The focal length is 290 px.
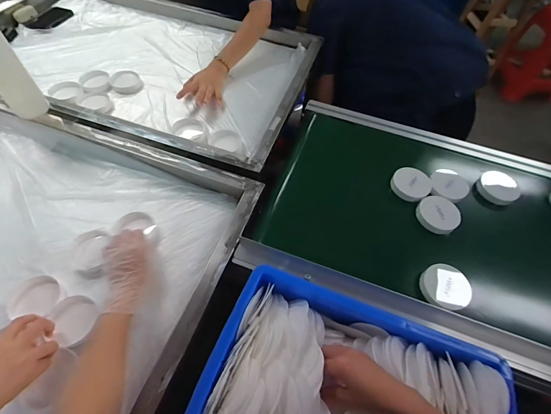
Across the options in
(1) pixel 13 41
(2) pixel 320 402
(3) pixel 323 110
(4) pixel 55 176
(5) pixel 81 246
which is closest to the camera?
(2) pixel 320 402

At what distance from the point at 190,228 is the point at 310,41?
724mm

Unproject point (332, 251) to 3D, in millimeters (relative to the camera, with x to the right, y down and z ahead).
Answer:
(222, 171, 1133)

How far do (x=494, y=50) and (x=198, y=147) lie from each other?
2.378m

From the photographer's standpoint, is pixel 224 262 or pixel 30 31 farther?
pixel 30 31

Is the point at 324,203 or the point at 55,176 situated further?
the point at 324,203

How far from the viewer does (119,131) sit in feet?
2.201

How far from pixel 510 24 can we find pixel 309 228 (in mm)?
1787

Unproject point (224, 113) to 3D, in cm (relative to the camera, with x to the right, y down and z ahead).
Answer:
(-13.5, -24.6, 77.4)

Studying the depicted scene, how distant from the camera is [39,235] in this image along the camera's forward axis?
0.563 metres

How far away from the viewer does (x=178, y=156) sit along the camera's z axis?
0.645 metres

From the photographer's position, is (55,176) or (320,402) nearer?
(320,402)

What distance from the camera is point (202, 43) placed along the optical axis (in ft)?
3.151

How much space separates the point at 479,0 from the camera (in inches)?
67.94

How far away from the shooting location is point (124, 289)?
1.487 ft

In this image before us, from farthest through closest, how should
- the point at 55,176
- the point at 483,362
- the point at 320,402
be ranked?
1. the point at 55,176
2. the point at 483,362
3. the point at 320,402

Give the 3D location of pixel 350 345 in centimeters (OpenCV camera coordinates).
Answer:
(12.6, 23.1, 48.9)

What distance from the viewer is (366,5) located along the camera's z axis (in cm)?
89.1

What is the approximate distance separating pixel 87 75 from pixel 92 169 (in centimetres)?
35.1

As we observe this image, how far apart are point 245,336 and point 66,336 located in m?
0.287

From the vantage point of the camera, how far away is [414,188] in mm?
618

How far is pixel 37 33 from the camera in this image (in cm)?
93.2

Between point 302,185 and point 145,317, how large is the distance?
71.9cm
